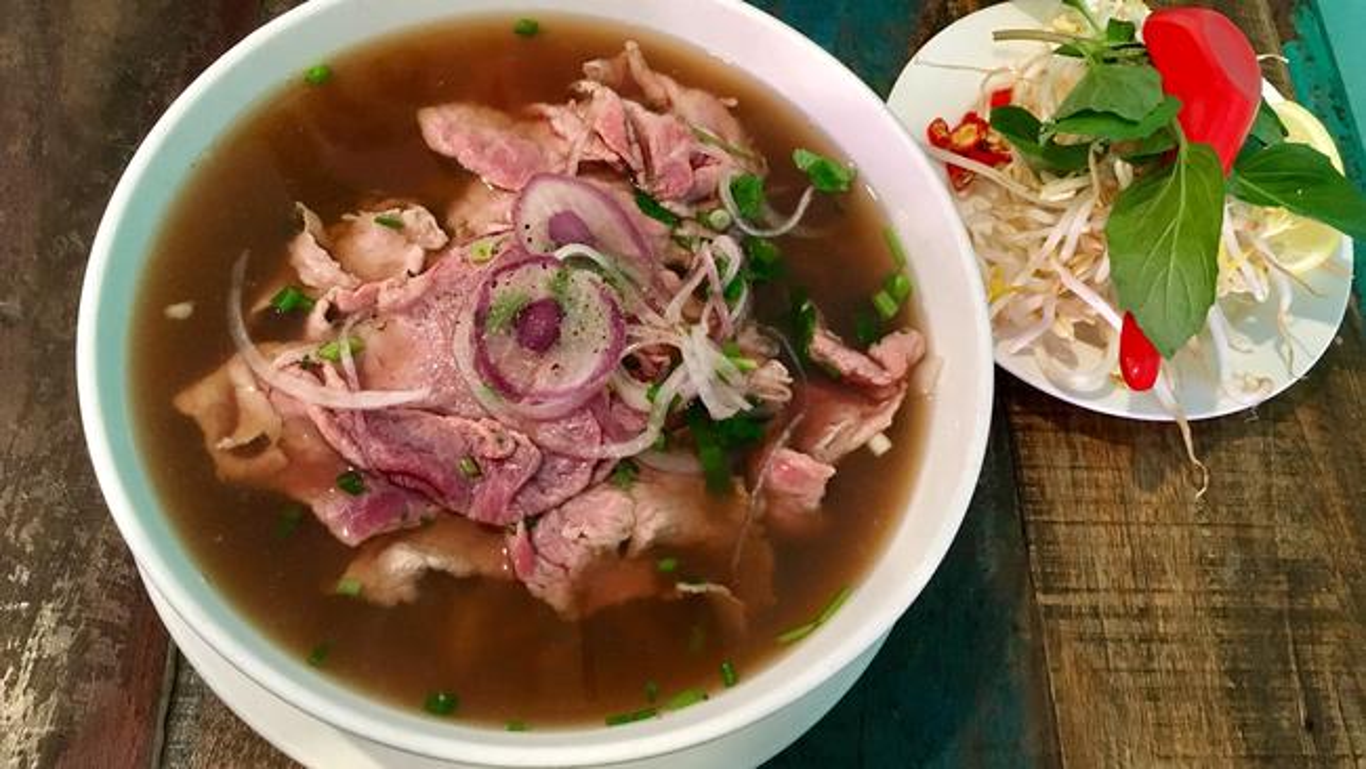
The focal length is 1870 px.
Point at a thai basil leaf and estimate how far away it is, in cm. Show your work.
Location: (1169, 246)
Edge pixels: (1163, 356), (1186, 146)
Size in the image = sqrt((1186 - 1163)**2 + (356 - 146)**2) = 211 px
Physical size ~ 5.9 cm
Distance = focal length * physical size / size in the image = 1870 * 5.9 / 211 = 52.3 cm
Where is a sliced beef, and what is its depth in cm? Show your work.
Location: (427, 555)
Edge pixels: (345, 576), (501, 543)
Size in the image = sqrt((501 - 345)**2 + (576 - 543)**2) = 159 px
Physical size ~ 3.9 cm
Distance = focal length * physical size / size in the image = 1870 * 3.9 / 159 = 45.9 cm
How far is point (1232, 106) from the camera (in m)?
0.537
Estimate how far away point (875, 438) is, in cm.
49.1
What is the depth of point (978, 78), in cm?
61.7
